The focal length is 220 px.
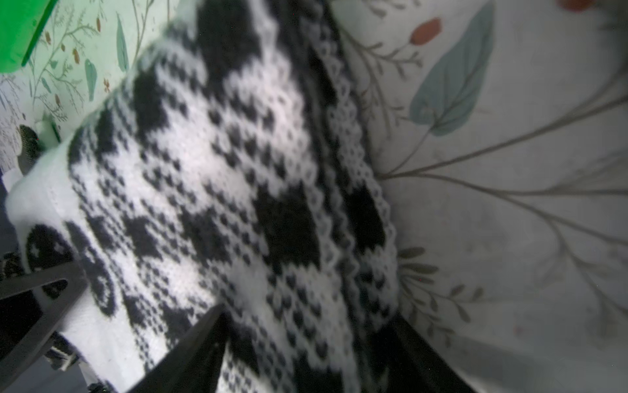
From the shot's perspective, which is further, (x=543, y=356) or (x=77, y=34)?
(x=77, y=34)

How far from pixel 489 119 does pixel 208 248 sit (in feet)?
0.33

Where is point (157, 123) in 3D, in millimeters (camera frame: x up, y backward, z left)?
(20, -67, 45)

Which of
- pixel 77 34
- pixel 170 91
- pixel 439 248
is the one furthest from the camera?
pixel 77 34

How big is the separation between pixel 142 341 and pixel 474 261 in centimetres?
17.9

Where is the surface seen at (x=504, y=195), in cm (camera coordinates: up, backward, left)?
(-0.1, -6.9, -6.2)

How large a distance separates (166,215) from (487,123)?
0.378 feet

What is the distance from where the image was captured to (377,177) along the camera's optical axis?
3.42 inches

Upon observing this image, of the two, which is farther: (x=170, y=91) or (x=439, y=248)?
(x=439, y=248)

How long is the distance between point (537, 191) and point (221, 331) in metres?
0.11

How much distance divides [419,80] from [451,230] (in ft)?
0.16

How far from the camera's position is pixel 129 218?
102 millimetres

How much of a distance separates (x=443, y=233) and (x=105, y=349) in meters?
0.26

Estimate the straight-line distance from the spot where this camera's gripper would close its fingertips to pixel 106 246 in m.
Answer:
0.12

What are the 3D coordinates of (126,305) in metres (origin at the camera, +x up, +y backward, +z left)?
(-0.064, -0.134, 0.109)

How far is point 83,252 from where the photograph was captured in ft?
0.49

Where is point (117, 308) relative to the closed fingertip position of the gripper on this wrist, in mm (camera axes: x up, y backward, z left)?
(-19, -47, 122)

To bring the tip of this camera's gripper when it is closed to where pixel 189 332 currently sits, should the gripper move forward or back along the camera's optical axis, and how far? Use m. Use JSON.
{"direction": "back", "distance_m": 0.022}

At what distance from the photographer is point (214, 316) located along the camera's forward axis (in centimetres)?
8.1

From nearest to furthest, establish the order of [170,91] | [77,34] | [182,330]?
1. [170,91]
2. [182,330]
3. [77,34]

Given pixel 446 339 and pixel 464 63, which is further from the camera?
pixel 446 339

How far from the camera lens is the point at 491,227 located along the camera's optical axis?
0.07 m

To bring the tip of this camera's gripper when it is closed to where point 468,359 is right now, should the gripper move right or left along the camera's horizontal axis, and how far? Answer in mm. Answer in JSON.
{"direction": "right", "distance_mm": 62}

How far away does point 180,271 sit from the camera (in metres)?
0.10

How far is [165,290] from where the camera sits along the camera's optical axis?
0.10 metres

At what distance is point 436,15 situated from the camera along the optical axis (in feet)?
0.22

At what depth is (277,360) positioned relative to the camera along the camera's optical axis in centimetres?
7.7
